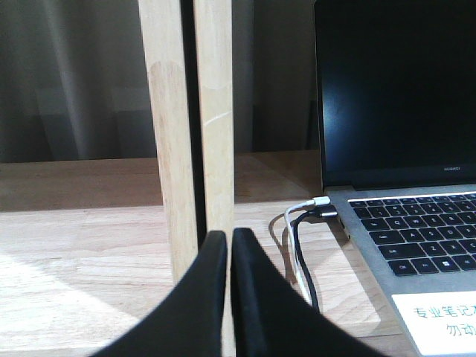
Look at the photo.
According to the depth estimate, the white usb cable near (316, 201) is 15.7 inches from the camera.
